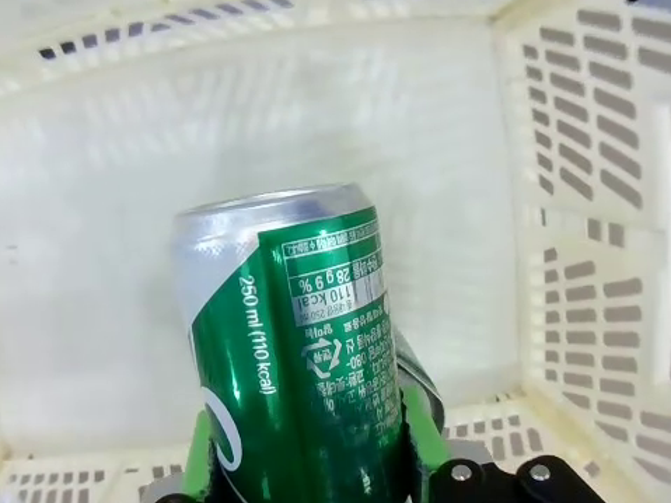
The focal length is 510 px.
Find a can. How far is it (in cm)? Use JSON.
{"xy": [280, 280], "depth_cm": 10.4}
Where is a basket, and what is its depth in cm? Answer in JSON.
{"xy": [524, 100], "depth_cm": 24.5}
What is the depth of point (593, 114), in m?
0.184
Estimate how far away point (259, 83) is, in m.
0.260
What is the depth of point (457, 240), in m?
0.284
